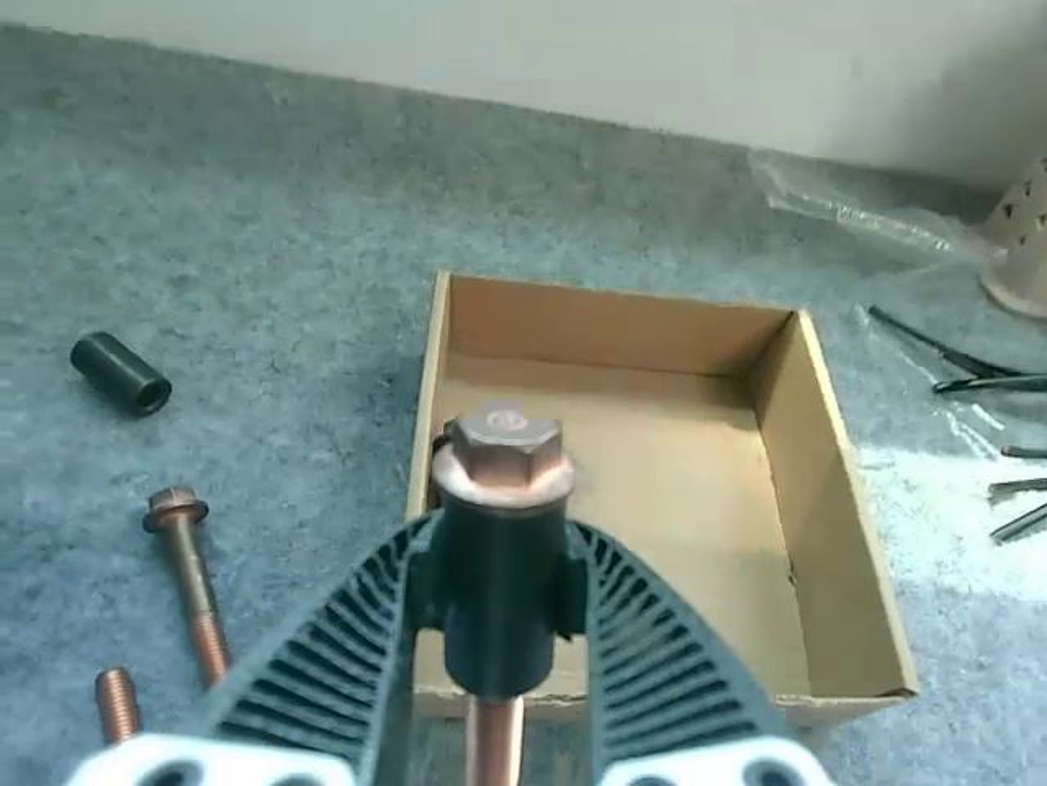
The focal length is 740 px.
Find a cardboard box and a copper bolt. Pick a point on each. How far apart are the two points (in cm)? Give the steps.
Cardboard box: pixel (696, 408), depth ≈ 32.8 cm
Copper bolt: pixel (175, 511), depth ≈ 24.8 cm
Difference in the image plane ≈ 19.4 cm
Depth difference = 32.8 - 24.8 = 8.0 cm
Straight-line distance = √(difference in the image plane² + depth difference²) = √(19.4² + 8.0²) = 21.0 cm
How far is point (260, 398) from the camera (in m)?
0.295
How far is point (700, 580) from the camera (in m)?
0.280
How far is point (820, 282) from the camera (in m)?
0.397
